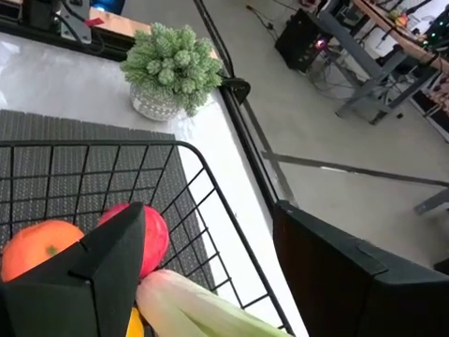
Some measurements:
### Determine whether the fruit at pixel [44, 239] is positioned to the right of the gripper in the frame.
nope

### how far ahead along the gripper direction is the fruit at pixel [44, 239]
0.117 m

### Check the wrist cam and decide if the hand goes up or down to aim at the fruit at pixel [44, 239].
down

